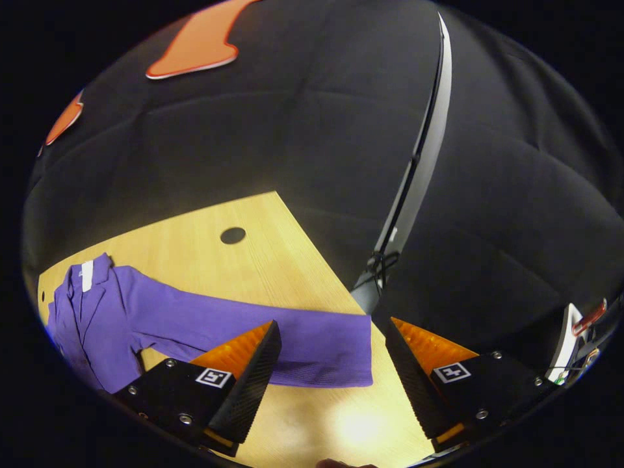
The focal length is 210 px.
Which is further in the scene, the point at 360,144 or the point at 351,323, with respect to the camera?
the point at 360,144

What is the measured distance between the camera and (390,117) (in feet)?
1.44

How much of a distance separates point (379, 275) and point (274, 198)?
2.159ft

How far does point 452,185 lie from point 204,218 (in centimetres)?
66.7

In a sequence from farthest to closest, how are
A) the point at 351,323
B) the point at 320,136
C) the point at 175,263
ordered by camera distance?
the point at 320,136
the point at 175,263
the point at 351,323

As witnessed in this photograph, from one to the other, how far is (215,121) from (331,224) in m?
0.45

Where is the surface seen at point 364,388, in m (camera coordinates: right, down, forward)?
(0.058, 0.204, 0.174)

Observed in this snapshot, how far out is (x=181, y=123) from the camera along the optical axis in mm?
282

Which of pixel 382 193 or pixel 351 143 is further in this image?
pixel 382 193

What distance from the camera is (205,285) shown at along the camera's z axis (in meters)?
0.29

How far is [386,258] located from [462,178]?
0.52 meters

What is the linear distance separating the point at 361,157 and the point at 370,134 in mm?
76

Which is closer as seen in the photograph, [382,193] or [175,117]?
[175,117]

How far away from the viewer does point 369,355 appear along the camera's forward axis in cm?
20.7

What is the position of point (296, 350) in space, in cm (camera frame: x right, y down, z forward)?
(-2.2, 15.8, 21.5)

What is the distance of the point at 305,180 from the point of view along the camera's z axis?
51.8 centimetres

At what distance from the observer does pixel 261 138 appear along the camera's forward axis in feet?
1.31

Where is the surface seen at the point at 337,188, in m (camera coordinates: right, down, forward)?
(0.069, -0.142, 0.554)

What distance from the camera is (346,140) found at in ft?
1.51

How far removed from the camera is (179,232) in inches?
15.76

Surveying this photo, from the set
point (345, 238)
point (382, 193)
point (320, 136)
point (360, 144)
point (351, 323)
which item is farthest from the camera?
point (345, 238)

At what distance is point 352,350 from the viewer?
21.5 centimetres

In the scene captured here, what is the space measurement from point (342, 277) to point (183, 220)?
647mm
